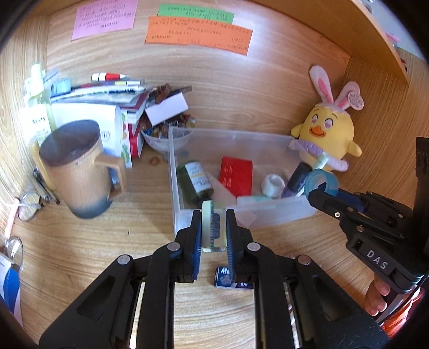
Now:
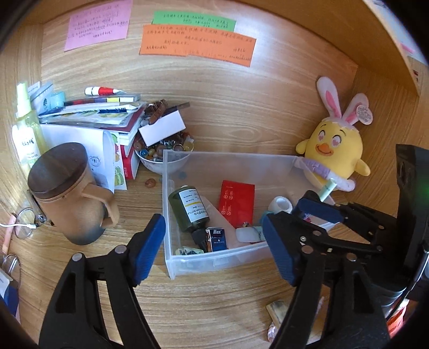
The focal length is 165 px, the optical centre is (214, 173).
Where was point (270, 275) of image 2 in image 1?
[270, 243]
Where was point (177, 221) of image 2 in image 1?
[183, 193]
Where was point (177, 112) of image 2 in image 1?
[181, 94]
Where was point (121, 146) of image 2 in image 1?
[129, 125]
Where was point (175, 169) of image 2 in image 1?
[179, 147]
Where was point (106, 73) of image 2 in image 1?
[112, 61]
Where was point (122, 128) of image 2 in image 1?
[130, 107]
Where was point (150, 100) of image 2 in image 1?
[153, 85]
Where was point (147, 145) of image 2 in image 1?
[152, 125]
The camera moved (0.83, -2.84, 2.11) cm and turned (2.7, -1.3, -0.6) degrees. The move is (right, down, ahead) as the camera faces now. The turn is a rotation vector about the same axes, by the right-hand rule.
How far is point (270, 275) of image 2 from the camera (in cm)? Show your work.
In image 1: (270, 243)
Lens distortion: too large to triangulate
Depth by eye ≈ 19.0 cm
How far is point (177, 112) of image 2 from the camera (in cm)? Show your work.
In image 1: (181, 94)
Lens distortion: too large to triangulate
Depth by eye ≈ 24.6 cm
